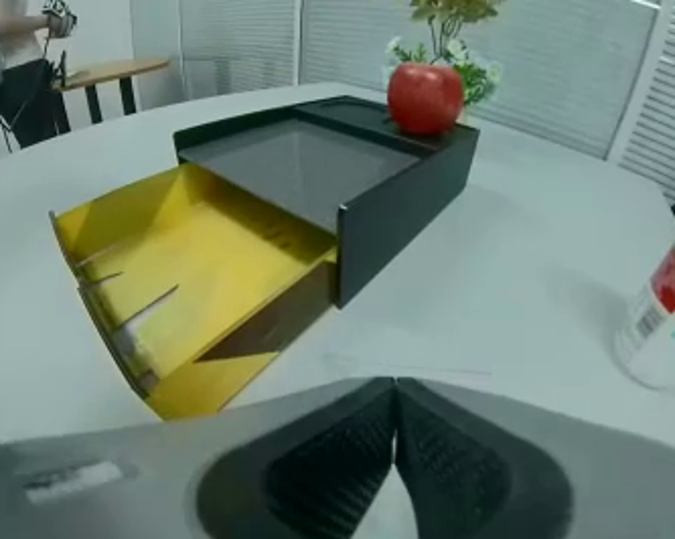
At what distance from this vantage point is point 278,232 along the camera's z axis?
263 millimetres

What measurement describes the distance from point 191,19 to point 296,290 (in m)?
2.048

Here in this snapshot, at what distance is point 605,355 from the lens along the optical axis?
16.9cm

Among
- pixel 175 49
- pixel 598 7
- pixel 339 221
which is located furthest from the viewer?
pixel 175 49

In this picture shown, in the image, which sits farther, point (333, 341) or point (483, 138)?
point (483, 138)

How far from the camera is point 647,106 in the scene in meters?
0.410

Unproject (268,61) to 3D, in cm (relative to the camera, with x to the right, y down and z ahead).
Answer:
(-33.0, -88.1, 115.9)

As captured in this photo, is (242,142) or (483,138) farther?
(483,138)

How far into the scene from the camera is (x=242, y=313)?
201 millimetres

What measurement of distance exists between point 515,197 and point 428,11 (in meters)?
0.332

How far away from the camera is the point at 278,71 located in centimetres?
114.7

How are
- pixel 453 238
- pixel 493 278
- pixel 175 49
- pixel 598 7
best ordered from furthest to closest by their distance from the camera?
1. pixel 175 49
2. pixel 598 7
3. pixel 453 238
4. pixel 493 278

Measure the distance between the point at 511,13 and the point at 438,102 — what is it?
620 millimetres

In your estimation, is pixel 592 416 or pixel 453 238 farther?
pixel 453 238

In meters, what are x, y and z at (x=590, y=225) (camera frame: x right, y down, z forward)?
(0.315, -0.047, 0.302)

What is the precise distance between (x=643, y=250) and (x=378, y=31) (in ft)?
3.044

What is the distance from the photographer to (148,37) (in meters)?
1.820

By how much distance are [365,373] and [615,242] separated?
1.114 feet

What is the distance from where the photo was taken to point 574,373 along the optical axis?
0.162 m

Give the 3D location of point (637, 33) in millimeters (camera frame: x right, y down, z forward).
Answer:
(631, -501, 346)

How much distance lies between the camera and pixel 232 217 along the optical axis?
0.921 ft

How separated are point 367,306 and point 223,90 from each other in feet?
5.650

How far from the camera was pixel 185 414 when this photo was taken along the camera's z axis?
137 mm
